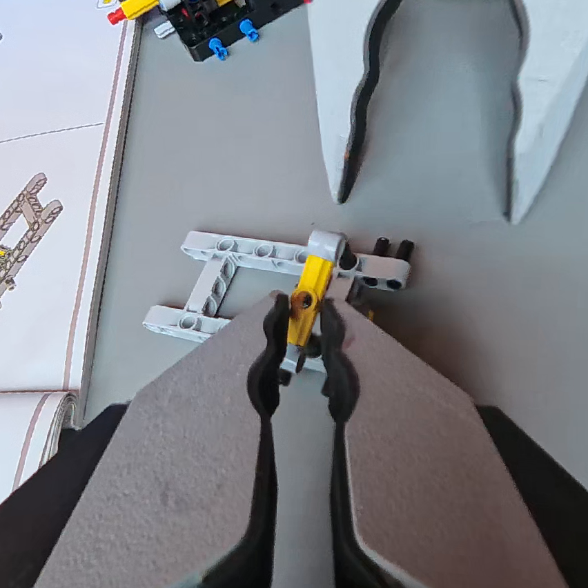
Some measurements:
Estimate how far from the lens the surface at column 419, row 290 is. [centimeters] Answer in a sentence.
Along the camera's viewing axis, the surface at column 419, row 290 is 18.8 centimeters out.
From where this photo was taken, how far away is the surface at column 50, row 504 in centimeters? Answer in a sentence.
The distance between the lens and the surface at column 50, row 504 is 7.5 centimeters.
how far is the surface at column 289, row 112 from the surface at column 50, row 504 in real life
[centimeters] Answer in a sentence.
The distance separating the surface at column 50, row 504 and the surface at column 289, row 112 is roughly 19.9 centimeters.
